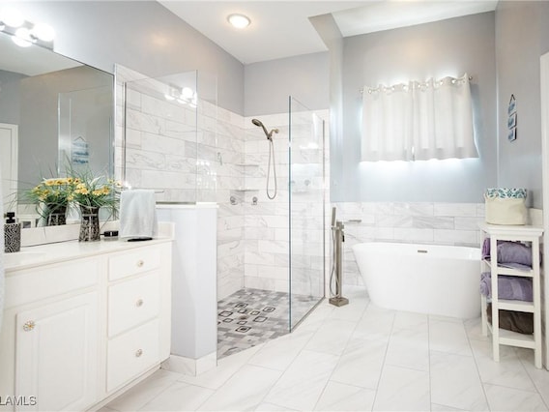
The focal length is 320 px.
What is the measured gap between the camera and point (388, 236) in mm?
4007

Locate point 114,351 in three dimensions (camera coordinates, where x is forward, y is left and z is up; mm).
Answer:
(1695, 832, -757)

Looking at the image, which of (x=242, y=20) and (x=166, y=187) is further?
(x=242, y=20)

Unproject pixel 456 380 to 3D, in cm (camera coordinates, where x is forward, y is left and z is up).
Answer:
(199, -113, -108)

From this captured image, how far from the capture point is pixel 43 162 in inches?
74.7

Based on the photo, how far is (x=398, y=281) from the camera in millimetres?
3173

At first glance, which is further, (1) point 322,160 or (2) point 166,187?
(1) point 322,160

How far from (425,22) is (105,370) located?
4.64 m

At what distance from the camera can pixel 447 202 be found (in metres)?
3.80

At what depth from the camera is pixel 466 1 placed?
3.50m

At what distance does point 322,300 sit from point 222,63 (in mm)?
2882

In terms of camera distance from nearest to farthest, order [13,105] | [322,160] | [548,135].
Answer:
[13,105] → [548,135] → [322,160]

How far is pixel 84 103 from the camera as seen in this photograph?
2124mm

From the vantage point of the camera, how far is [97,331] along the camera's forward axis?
161cm

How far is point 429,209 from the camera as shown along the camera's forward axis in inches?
152

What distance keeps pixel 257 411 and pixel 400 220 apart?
293 cm

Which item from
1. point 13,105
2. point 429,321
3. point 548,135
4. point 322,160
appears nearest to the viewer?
point 13,105

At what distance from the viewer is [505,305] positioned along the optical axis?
2.23 m

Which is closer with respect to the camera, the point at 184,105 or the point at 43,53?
the point at 43,53

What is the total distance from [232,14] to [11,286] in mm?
2730

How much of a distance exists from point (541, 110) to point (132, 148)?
288cm

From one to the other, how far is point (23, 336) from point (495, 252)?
2.73 m

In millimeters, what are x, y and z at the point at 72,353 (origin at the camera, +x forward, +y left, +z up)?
(1488, 923, -672)
